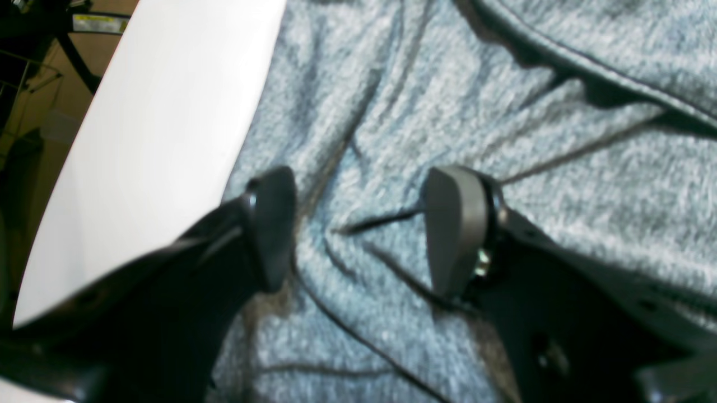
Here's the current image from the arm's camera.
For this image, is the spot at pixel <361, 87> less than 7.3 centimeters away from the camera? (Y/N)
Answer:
N
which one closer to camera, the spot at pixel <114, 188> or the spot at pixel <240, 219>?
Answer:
spot at pixel <240, 219>
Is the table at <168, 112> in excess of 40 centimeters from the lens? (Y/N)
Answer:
N
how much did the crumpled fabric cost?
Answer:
can't tell from the photo
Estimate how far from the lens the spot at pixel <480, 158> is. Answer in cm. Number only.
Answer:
10.7
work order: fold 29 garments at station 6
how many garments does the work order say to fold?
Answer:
29 garments
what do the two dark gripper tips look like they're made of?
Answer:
they look like smooth black plastic or rubber.
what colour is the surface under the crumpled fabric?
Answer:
white
